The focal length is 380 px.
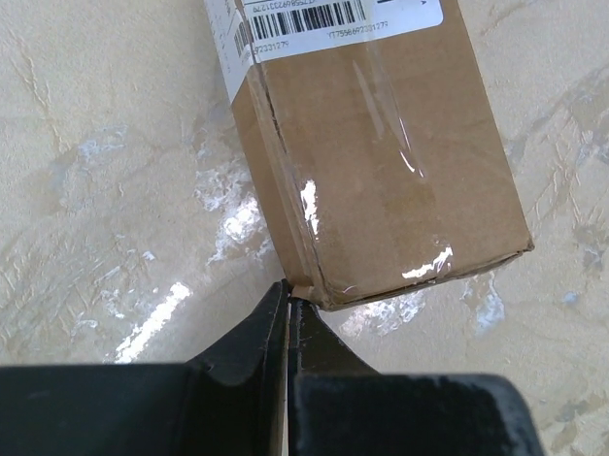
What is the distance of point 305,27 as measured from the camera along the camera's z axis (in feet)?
0.40

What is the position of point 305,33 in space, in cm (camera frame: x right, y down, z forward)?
(0.0, -6.2, 12.0)

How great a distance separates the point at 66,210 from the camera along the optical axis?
0.18m

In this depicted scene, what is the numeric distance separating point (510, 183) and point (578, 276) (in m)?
0.12

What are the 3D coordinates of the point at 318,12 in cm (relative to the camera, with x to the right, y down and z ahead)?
(0.4, -7.0, 12.2)

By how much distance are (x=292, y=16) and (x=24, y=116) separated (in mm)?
141

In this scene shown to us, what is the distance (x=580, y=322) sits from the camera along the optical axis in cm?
20.0

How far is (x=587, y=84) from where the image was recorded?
21.0 cm

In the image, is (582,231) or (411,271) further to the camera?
(582,231)

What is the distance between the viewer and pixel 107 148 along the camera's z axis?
18.2 centimetres

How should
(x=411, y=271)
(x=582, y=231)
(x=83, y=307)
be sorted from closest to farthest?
1. (x=411, y=271)
2. (x=83, y=307)
3. (x=582, y=231)

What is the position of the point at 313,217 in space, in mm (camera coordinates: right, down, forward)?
(3, -3, 116)

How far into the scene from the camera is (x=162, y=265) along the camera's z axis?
18.0cm

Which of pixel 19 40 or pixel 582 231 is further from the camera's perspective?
pixel 582 231

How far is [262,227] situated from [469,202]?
0.10 m

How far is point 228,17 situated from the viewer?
0.13 metres

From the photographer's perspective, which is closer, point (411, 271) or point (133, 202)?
point (411, 271)

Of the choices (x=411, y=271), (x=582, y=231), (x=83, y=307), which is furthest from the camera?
(x=582, y=231)

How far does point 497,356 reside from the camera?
194mm

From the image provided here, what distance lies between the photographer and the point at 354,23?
0.402 ft

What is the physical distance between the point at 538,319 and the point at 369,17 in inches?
6.85

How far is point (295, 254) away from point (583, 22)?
0.735 ft

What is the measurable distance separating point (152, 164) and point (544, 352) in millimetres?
224
